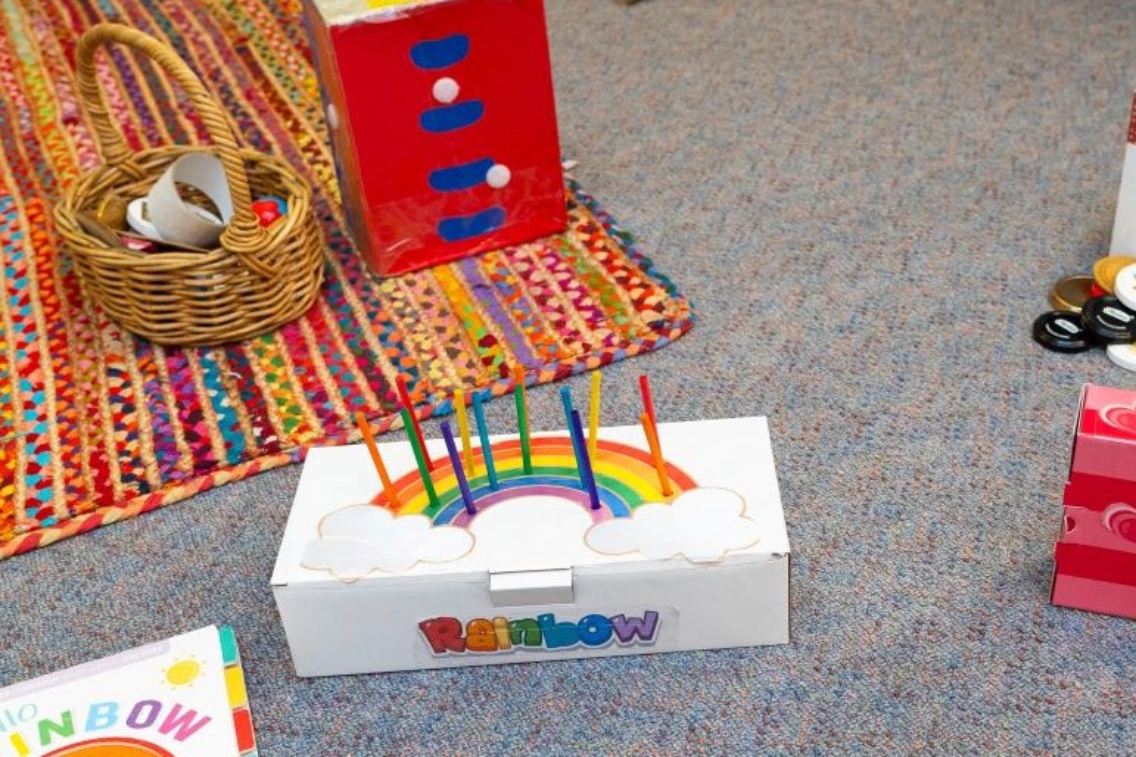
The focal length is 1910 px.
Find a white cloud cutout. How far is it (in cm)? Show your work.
Position in the image: (380, 542)
Endpoints: (301, 548), (473, 539)
Apparent size = √((473 - 301)² + (548 - 539)²) = 172 px
Actual size ≈ 11.4 cm
Distance from the camera = focal length × actual size / apparent size = 1910 × 11.4 / 172 = 126.6 cm
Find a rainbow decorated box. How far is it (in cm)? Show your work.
Position in the image: (535, 551)
Endpoints: (271, 578), (784, 527)
Apparent size = √((784 - 271)² + (578 - 527)²) = 516 px
Actual size ≈ 34.5 cm
Distance from the camera = focal length × actual size / apparent size = 1910 × 34.5 / 516 = 127.7 cm
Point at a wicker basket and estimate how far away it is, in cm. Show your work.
Position in the image: (189, 279)
Endpoints: (80, 40), (263, 333)
Apparent size = √((263 - 80)² + (333 - 40)²) = 345 px
Actual size ≈ 29.4 cm
Distance from the camera = focal length × actual size / apparent size = 1910 × 29.4 / 345 = 162.8 cm
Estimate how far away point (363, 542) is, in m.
1.269
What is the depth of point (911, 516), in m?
1.446
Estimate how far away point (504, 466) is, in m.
1.345
